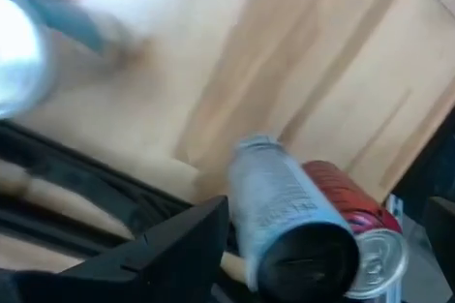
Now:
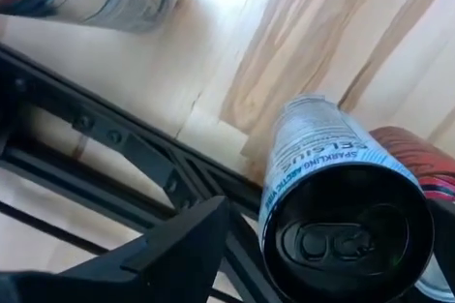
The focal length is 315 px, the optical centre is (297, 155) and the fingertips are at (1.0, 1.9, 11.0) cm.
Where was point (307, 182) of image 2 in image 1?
[282, 237]
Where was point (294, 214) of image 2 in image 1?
[275, 257]
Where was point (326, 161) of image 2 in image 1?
[294, 221]
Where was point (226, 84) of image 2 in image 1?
[179, 125]
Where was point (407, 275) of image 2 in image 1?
[340, 290]
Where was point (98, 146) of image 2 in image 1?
[49, 186]
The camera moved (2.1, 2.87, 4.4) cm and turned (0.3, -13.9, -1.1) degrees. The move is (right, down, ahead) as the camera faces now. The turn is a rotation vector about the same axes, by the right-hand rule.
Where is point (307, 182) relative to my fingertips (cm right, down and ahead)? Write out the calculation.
In image 1: (282, 237)
Lens distortion: small
Corrected for the turn = (282, 237) rotated by (-0.3, 13.9, 1.1) degrees = (358, 241)
Parallax in y = 241 - 182 = 59 px
Pixels from centre = 241 - 155 = 86 px
Depth = (focal length * move down - pixels from centre * move ahead) / parallax = (315 * 2.87 - 86 * 4.4) / 59 = (904.05 - 378.4) / 59 = 525.65 / 59 = 8.9 cm
Right of the camera = (x - centre x) * depth / focal length = (307 - 297) * 8.9 / 315 = 0.3 cm
Down from the camera = (y - centre y) * depth / focal length = (182 - 155) * 8.9 / 315 = 0.8 cm
Offset = (right, down, depth) - fingertips = (0.3, 0.8, 8.9) - (1.0, 1.9, 11.0) = (-0.7, -1.1, -2.1) cm
Between the fingers? maybe
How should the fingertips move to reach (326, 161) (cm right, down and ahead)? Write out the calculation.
In image 1: (294, 221)
Lens distortion: small
Corrected for the turn = (294, 221) rotated by (-0.3, 13.9, 1.1) degrees = (370, 225)
Parallax in y = 225 - 161 = 64 px
Pixels from centre = 225 - 155 = 70 px
Depth = (focal length * move down - pixels from centre * move ahead) / parallax = (315 * 2.87 - 70 * 4.4) / 64 = (904.05 - 308) / 64 = 596.05 / 64 = 9.3 cm
Right of the camera = (x - centre x) * depth / focal length = (326 - 297) * 9.3 / 315 = 0.9 cm
Down from the camera = (y - centre y) * depth / focal length = (161 - 155) * 9.3 / 315 = 0.2 cm
Offset = (right, down, depth) - fingertips = (0.9, 0.2, 9.3) - (1.0, 1.9, 11.0) = (-0.1, -1.7, -1.7) cm
Between the fingers? no
